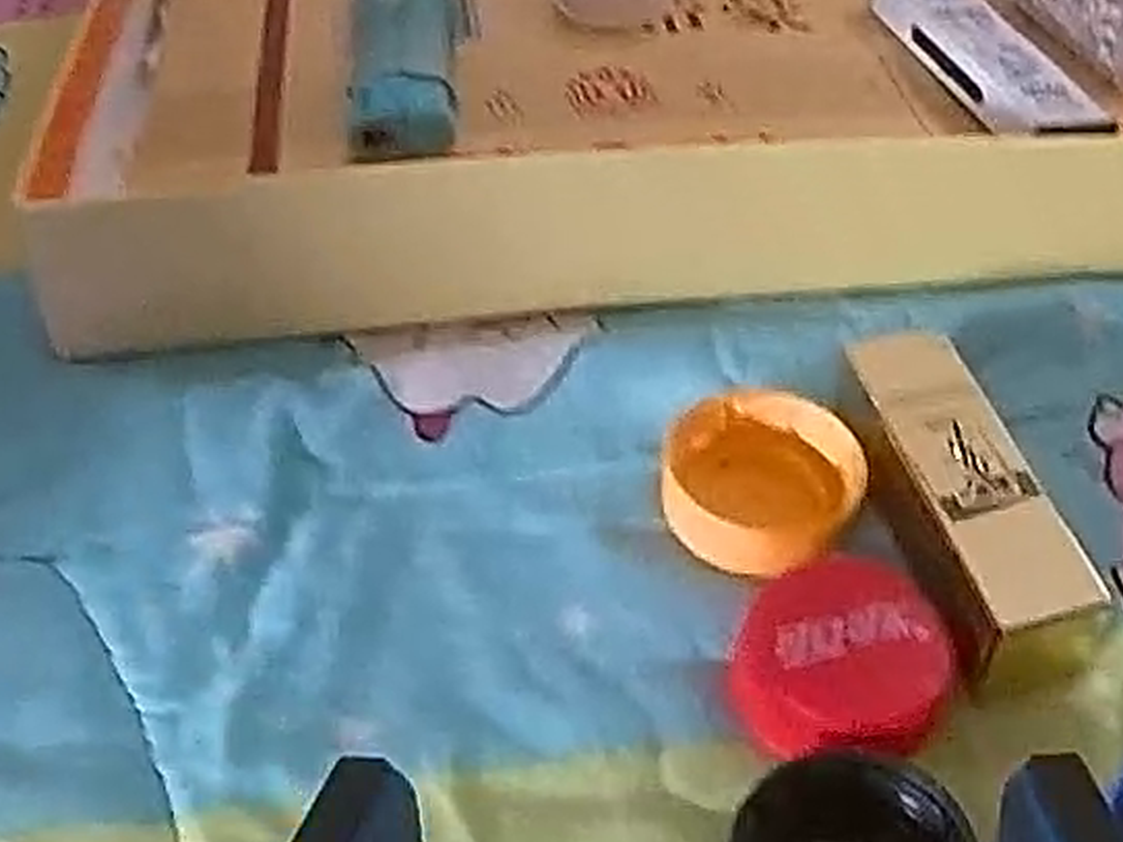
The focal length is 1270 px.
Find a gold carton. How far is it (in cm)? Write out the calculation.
Pixel: (973, 520)
Edges: (892, 530), (1022, 454)
Apparent size = sqrt((1022 - 892)^2 + (530 - 454)^2) = 151 px
Actual size: about 2.3 cm
Distance from the camera = focal length * actual size / apparent size = 1270 * 2.3 / 151 = 19.3 cm
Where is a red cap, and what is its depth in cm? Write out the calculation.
Pixel: (842, 654)
Edges: (727, 660), (960, 648)
Apparent size = sqrt((960 - 727)^2 + (660 - 648)^2) = 233 px
Actual size: about 3.1 cm
Distance from the camera = focal length * actual size / apparent size = 1270 * 3.1 / 233 = 16.9 cm
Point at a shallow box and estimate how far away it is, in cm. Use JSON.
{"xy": [735, 272], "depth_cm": 22.8}
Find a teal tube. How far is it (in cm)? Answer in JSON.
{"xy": [404, 44], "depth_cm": 26.4}
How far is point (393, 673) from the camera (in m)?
0.169
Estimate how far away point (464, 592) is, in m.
0.180
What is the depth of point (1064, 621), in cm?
16.9
